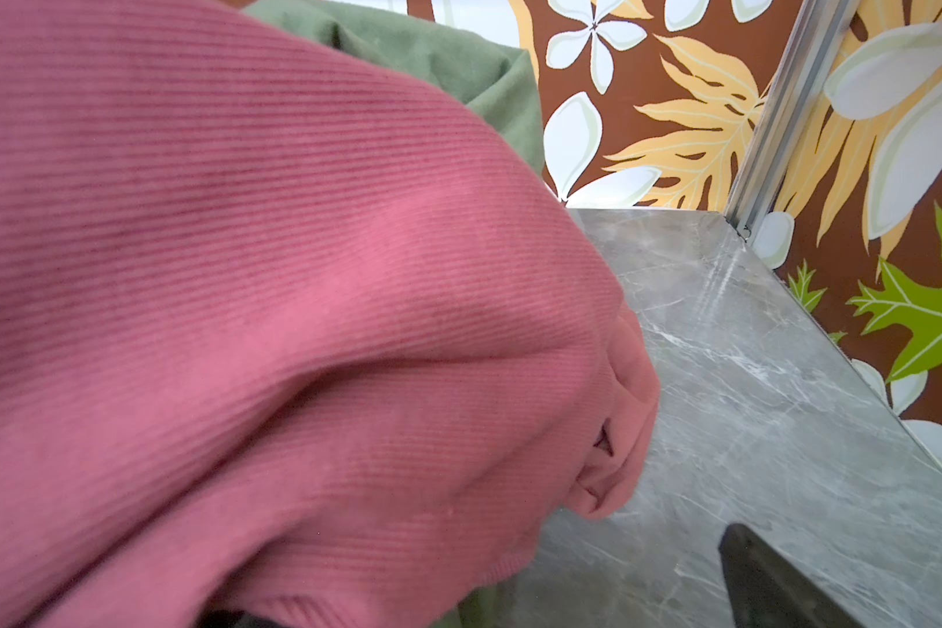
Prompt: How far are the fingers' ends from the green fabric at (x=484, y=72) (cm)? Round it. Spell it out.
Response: nineteen centimetres

